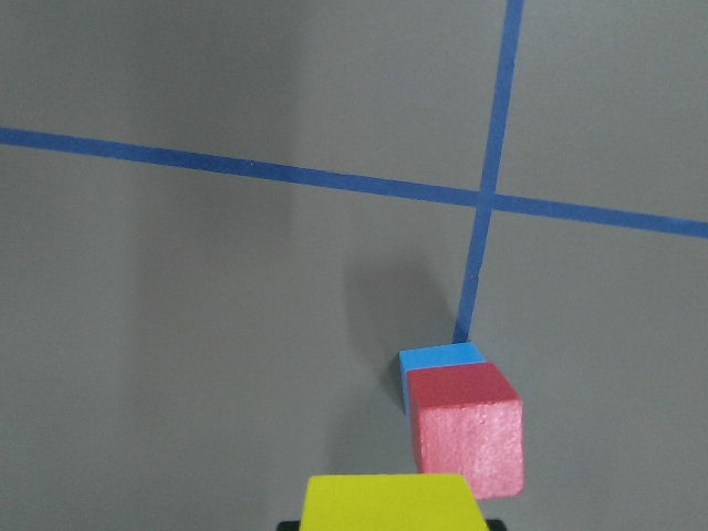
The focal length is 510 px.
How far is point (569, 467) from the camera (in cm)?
35.7
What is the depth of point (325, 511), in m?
0.139
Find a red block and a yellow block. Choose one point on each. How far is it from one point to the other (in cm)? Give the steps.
Red block: pixel (466, 408), depth ≈ 25.0 cm
Yellow block: pixel (406, 502), depth ≈ 14.4 cm
Offset across the image ≈ 4.0 cm
Depth offset = 25.0 - 14.4 = 10.6 cm
Total distance = √(offset across the image² + depth offset²) = √(4.0² + 10.6²) = 11.3 cm
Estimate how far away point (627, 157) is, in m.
0.321
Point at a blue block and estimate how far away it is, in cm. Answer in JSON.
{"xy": [458, 353], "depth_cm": 32.1}
